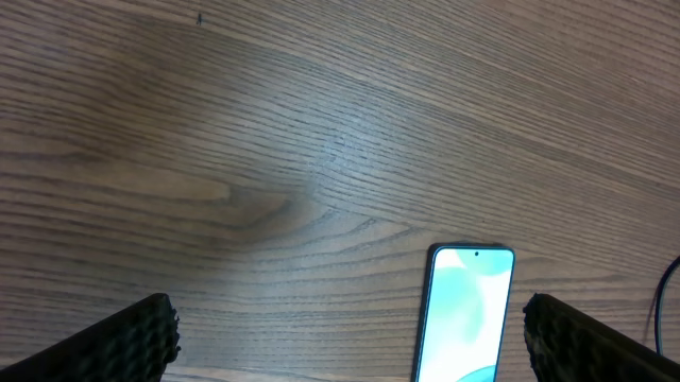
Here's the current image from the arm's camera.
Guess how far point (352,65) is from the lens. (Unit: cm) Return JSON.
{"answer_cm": 22.9}
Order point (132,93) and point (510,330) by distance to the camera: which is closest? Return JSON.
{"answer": "point (132,93)"}
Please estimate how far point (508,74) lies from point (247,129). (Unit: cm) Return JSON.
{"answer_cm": 20.0}
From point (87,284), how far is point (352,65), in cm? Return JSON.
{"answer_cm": 21.1}
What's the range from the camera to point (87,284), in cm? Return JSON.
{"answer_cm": 20.2}
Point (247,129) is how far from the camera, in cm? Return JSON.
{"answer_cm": 21.5}
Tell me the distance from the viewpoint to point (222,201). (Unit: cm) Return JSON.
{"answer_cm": 21.6}
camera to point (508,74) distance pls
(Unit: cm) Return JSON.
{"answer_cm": 26.3}
